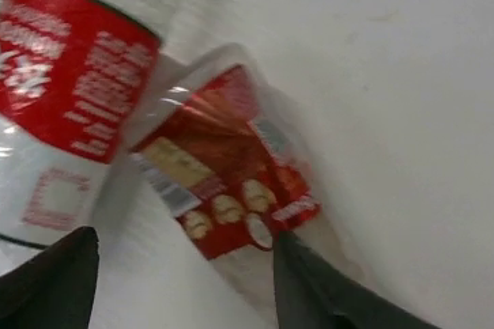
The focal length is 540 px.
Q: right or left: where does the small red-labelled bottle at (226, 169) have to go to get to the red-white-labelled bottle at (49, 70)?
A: left
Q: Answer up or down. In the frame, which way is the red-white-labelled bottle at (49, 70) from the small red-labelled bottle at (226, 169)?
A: up
